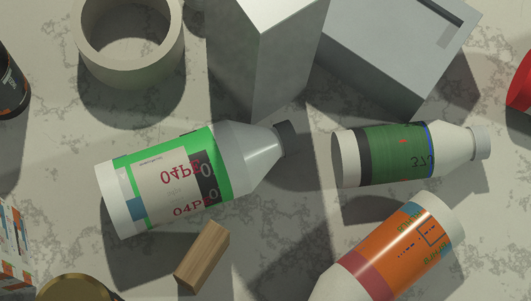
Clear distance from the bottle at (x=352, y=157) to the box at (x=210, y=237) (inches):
4.1
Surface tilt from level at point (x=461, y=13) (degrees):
0
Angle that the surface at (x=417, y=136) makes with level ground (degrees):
14
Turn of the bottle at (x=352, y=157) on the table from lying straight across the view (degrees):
8
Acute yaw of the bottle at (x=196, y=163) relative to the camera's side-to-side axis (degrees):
21
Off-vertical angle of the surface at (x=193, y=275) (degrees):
90
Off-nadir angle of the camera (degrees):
16
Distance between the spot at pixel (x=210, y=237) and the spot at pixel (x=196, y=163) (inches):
2.4
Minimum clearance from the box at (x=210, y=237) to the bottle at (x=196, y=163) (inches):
0.6
